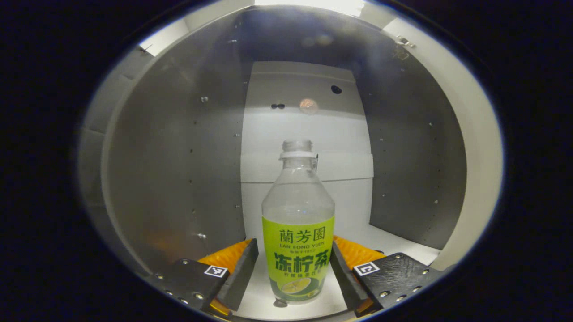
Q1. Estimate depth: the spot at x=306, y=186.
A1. 11.4cm.

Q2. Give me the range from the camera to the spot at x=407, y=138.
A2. 22.6cm.

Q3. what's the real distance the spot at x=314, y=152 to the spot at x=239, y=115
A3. 20.9cm.

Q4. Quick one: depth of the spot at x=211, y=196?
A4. 17.0cm.

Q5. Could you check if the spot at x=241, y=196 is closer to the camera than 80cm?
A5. Yes.

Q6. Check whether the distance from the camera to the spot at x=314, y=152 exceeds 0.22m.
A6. Yes.

